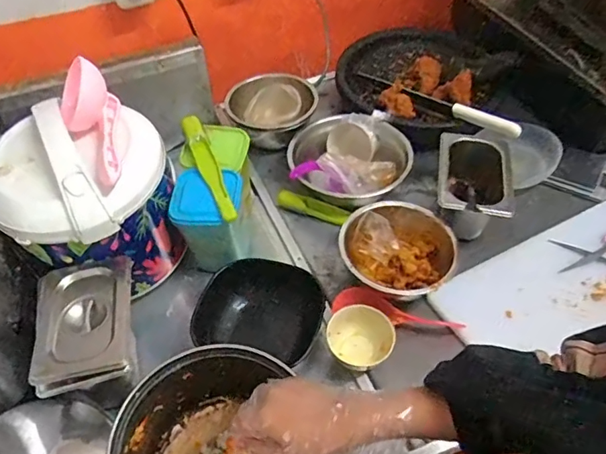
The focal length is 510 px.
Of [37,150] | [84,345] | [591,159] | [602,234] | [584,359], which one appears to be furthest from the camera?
[591,159]

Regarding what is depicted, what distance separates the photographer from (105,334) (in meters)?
0.617

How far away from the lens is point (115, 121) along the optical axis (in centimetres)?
70.9

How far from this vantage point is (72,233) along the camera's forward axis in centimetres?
63.8

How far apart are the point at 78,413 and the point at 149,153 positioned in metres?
0.364

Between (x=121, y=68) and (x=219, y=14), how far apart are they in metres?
0.398

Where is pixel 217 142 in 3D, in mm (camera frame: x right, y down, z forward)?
(-132, -128, 789)

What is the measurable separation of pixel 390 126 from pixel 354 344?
1.417 feet

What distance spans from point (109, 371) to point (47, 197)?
0.811ft

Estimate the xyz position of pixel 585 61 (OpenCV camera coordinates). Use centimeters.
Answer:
(52.0, -30.3, 99.2)

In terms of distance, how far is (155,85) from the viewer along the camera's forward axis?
96.0 centimetres

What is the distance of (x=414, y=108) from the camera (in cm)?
100.6

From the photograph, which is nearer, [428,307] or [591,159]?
[428,307]

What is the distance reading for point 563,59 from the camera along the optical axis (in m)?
0.993

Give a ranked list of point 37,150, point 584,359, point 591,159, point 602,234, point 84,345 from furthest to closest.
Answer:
1. point 591,159
2. point 602,234
3. point 37,150
4. point 84,345
5. point 584,359

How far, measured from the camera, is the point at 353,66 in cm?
110.0

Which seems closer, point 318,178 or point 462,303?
point 462,303

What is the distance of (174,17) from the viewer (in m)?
1.045

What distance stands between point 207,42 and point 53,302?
81.8cm

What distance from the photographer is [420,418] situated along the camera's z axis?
456mm

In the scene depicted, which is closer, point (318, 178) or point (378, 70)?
point (318, 178)

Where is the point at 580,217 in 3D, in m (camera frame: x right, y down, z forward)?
(0.479, -0.014, 0.910)

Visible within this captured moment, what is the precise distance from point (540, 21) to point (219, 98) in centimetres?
76.1
